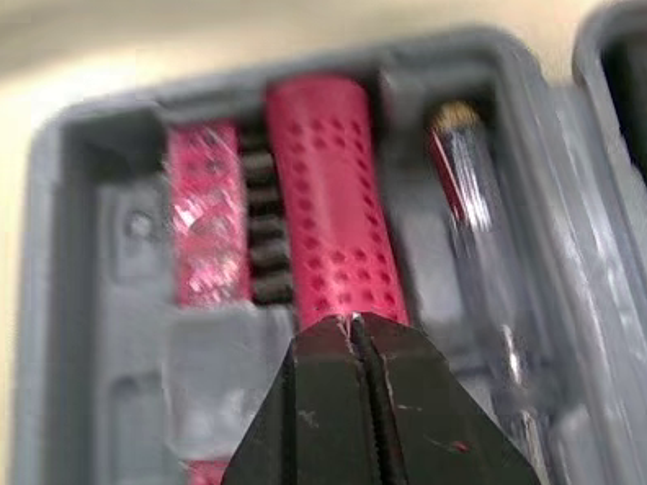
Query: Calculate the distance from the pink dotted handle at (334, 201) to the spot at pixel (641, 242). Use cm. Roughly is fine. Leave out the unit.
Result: 6
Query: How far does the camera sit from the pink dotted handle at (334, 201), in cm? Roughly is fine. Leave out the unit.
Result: 14
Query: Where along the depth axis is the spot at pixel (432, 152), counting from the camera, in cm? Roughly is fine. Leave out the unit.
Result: 15
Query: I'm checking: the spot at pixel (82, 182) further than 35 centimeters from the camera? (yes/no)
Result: No
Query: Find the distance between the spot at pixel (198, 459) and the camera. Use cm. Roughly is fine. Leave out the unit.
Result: 12
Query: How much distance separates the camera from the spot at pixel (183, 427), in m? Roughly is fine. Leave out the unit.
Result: 0.12
